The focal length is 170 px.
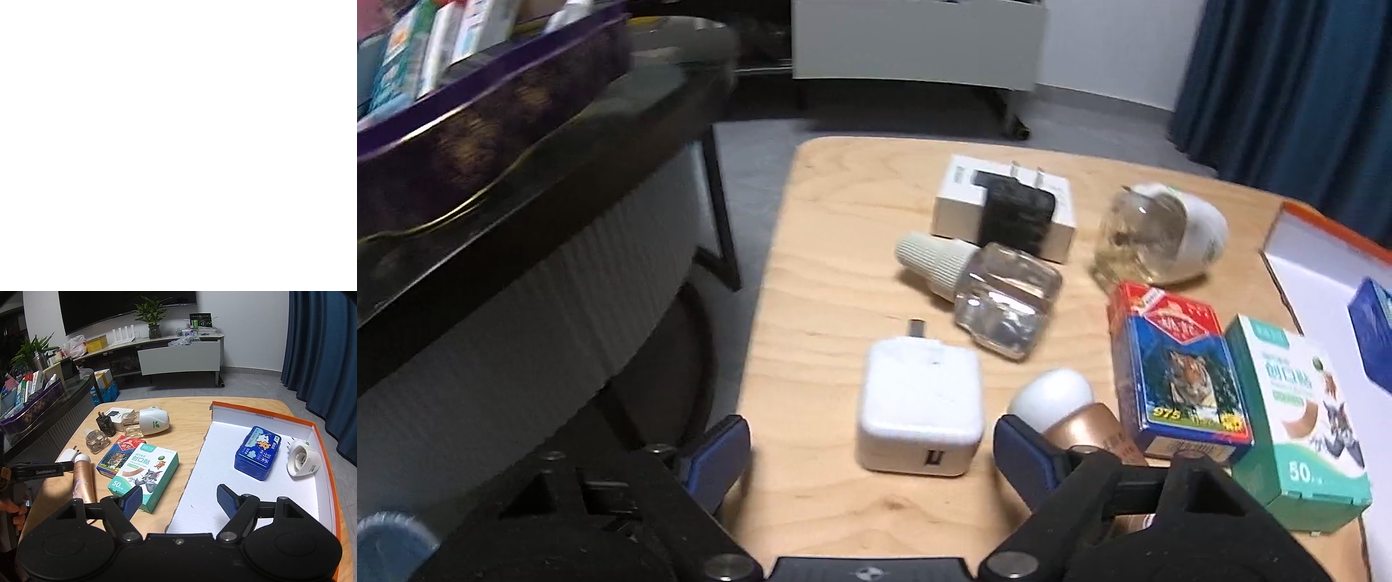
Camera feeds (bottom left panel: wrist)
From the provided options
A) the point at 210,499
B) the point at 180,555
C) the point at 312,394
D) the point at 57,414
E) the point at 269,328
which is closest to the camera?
the point at 180,555

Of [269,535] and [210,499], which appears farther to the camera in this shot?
[210,499]

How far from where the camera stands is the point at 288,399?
3.798ft

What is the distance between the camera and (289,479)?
0.227 m

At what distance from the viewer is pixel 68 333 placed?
46.28 inches

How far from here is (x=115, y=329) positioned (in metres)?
1.238

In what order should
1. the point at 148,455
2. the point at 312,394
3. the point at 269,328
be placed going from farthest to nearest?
the point at 269,328 > the point at 312,394 > the point at 148,455

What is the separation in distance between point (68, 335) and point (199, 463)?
2046mm

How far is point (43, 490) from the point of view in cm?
25.0

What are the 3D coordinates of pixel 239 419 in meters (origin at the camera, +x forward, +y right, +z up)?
(0.321, 0.119, 0.057)

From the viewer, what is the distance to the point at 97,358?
3.878ft

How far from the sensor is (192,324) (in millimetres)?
1179

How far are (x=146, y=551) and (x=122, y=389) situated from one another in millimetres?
1620

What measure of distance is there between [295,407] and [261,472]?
1232 mm

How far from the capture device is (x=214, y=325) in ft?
3.981

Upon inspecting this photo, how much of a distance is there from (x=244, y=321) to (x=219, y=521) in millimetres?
1656

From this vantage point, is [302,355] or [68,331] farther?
[68,331]

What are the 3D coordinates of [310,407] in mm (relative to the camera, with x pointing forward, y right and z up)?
(998, 1038, 319)

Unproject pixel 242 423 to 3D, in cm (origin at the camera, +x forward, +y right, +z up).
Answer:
(32.2, 12.8, 5.0)

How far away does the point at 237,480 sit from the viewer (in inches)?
9.46

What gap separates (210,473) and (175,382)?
52.66 inches

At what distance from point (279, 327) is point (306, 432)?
153.9cm

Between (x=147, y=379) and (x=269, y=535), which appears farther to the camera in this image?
(x=147, y=379)
